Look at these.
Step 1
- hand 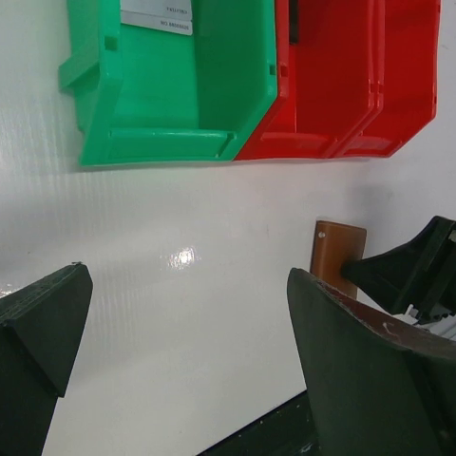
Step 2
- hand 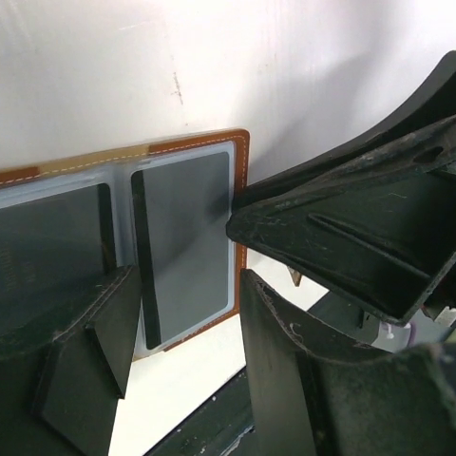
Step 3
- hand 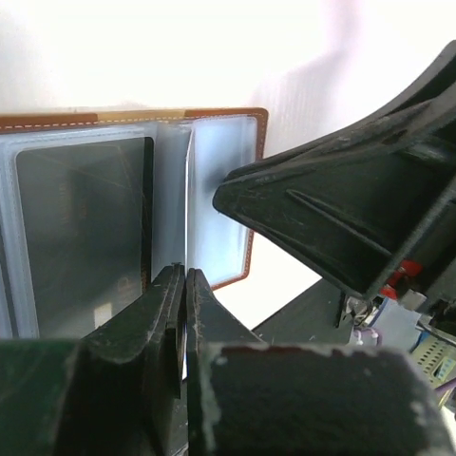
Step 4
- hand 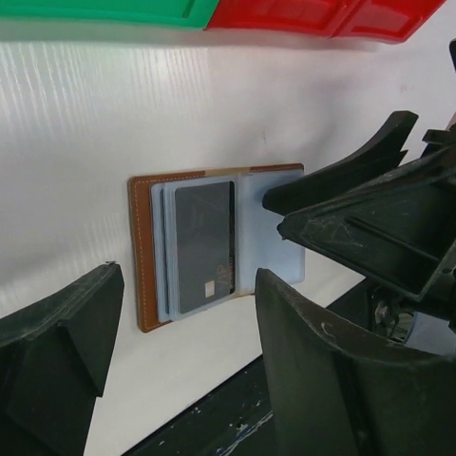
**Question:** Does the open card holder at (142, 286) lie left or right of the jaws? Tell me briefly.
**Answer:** Going by the photo, left.

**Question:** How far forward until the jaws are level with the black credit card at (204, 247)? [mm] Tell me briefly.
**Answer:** I'd say 72 mm.

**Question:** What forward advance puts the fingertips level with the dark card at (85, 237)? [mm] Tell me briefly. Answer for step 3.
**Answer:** 9 mm ahead.

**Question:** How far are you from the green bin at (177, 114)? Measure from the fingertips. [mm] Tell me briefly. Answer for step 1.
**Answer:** The gap is 172 mm.

